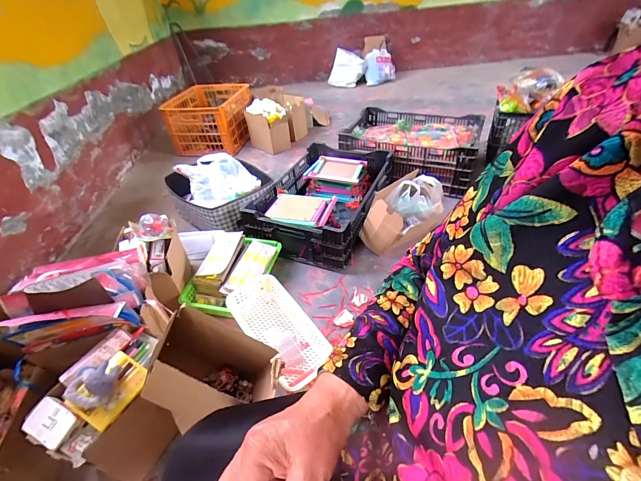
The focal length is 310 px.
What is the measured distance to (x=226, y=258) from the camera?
1027 mm

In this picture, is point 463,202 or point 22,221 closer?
point 463,202

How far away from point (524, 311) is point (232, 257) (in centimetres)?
95.8

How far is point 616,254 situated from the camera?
10.9cm

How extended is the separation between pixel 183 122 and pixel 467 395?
2.171 meters

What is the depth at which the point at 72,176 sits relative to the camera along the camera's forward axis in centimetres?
146.7

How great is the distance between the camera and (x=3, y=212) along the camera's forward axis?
109.2cm

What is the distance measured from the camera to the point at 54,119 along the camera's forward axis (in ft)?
4.643

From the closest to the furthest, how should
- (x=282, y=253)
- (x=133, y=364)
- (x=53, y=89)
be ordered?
(x=133, y=364) → (x=282, y=253) → (x=53, y=89)

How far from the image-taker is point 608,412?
13.2cm

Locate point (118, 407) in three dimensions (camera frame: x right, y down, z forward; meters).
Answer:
(-0.362, 0.299, 0.560)

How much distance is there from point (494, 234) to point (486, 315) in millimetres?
52

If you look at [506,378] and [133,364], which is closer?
[506,378]

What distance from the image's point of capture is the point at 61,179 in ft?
4.585

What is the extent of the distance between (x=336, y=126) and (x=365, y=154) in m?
0.971

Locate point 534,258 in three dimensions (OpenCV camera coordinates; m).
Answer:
(0.122, 0.010, 0.178)

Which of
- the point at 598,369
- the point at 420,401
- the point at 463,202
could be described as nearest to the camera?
the point at 598,369

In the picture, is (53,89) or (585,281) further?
(53,89)

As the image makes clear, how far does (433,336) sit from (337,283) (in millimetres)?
842

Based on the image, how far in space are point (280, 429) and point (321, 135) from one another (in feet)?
7.157

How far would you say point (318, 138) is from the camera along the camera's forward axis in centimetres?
224.4

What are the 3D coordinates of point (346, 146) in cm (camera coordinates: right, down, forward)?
(12.6, -45.3, 151.5)

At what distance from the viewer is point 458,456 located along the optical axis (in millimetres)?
187
